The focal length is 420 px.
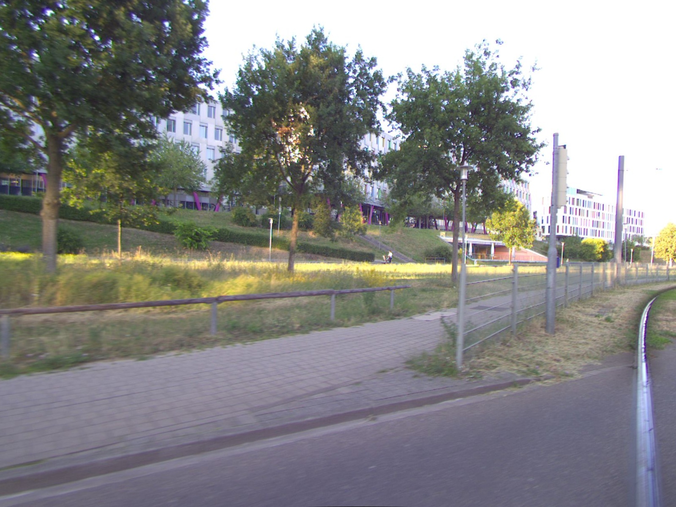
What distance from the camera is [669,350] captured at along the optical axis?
637cm

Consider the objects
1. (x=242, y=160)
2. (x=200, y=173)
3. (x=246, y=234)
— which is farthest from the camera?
(x=200, y=173)

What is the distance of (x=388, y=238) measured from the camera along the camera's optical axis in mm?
67735

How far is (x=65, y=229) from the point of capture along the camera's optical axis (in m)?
39.0

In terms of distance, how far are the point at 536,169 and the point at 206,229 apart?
37579 mm

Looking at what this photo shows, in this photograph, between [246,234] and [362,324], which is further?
[246,234]

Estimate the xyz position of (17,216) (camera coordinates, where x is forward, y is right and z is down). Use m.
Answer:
(42.31, -31.03, -3.44)

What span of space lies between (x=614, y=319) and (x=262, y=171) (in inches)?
600

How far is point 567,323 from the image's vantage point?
8463mm

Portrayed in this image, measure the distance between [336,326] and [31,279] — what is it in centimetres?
568

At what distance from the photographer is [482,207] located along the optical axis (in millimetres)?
20516

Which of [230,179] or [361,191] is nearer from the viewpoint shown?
[230,179]

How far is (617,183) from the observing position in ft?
65.7

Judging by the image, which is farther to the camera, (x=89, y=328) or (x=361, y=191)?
(x=361, y=191)

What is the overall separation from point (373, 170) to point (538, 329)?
12.9m

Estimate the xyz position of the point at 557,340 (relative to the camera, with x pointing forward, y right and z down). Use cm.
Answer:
(683, 372, 142)

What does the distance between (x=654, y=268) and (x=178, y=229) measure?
42959 mm

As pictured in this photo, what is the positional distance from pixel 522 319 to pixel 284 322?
4.44 meters

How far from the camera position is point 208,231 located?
49.5 m

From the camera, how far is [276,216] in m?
58.8

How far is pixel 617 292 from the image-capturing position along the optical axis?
15062 millimetres

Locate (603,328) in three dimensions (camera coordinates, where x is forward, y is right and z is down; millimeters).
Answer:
(7987, 5299, 1428)

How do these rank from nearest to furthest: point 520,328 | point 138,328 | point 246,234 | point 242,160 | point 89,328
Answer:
point 89,328 < point 138,328 < point 520,328 < point 242,160 < point 246,234
